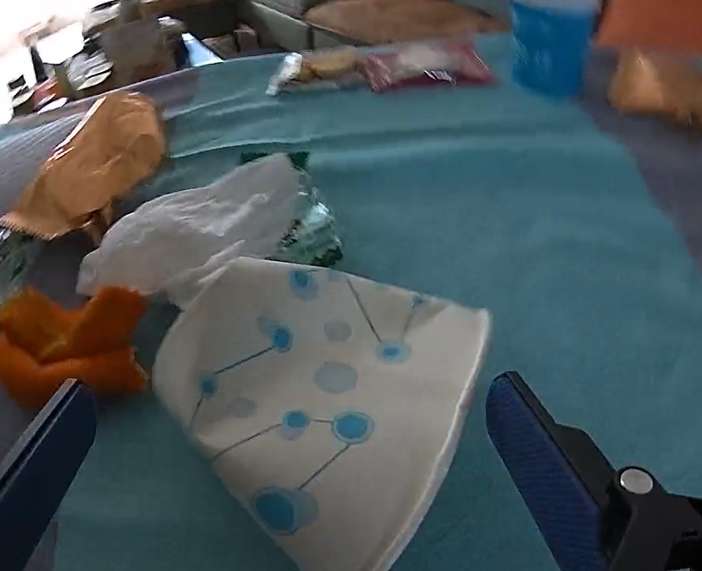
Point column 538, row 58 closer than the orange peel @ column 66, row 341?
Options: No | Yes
No
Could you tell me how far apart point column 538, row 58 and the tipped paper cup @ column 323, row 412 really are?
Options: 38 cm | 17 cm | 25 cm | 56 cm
25 cm
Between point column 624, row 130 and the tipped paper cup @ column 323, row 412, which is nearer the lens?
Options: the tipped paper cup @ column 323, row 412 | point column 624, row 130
the tipped paper cup @ column 323, row 412
